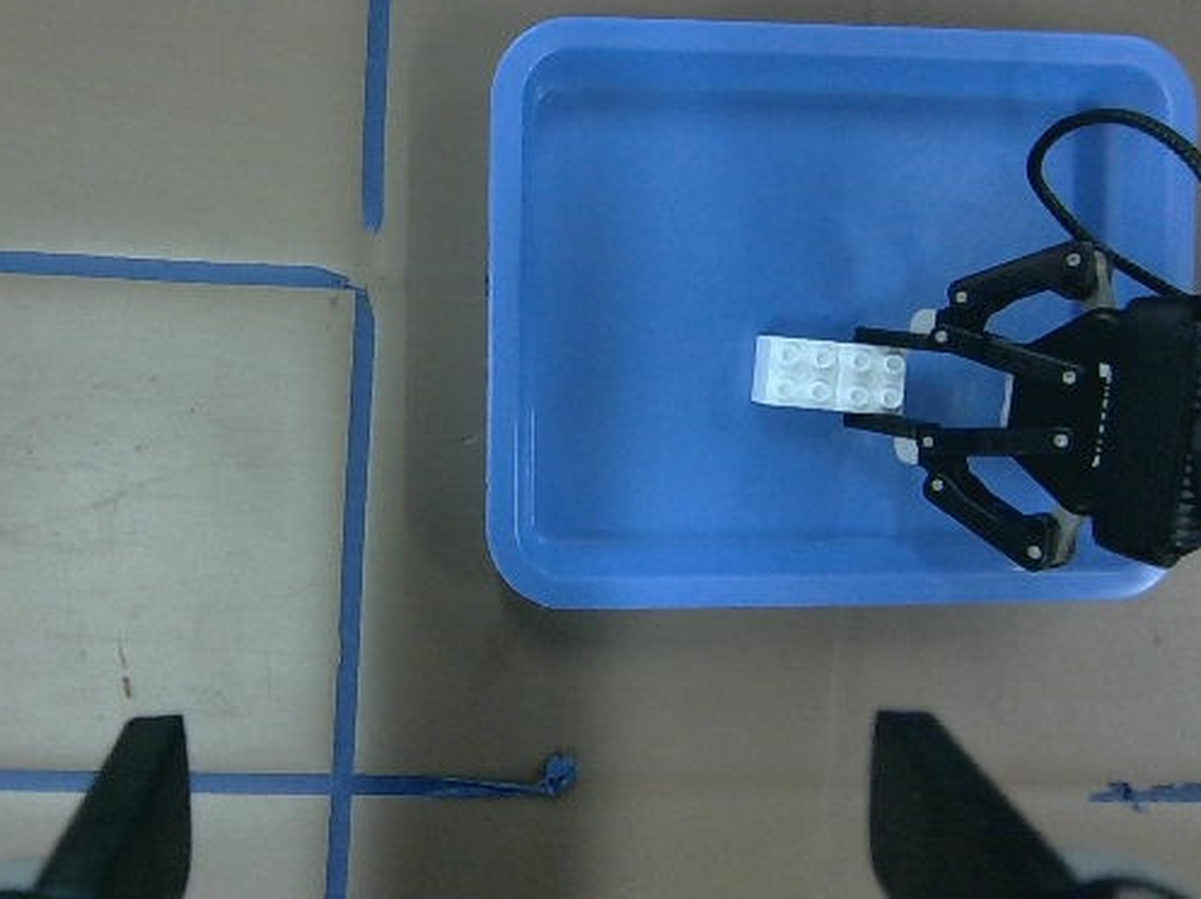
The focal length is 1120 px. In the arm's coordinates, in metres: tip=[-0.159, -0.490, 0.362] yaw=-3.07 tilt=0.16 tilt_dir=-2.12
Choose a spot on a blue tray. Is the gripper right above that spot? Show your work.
Blue tray: pixel (709, 184)
Going straight down, the gripper lands at: (410, 457)
Gap right in the image: about 0.144 m
Gap up in the image: about 0.127 m
Image right, in the arm's axes = (cos(yaw), sin(yaw)) = (cos(-3.07), sin(-3.07)) = (-0.997, -0.072)
Image up, in the arm's axes = (-sin(yaw), cos(yaw)) = (0.072, -0.997)
Move = gap right * image right + gap up * image up = 0.144 * (-0.997, -0.072) + 0.127 * (0.072, -0.997) = (-0.134, -0.137) m
Goal = tip + move = (-0.159, -0.490) + (-0.134, -0.137) = (-0.293, -0.627) m
Length of the move = sqrt((-0.134)^2 + (-0.137)^2) = 0.192 m
Lined up (within 0.02 m)? 0.192 >= 0.02, so no
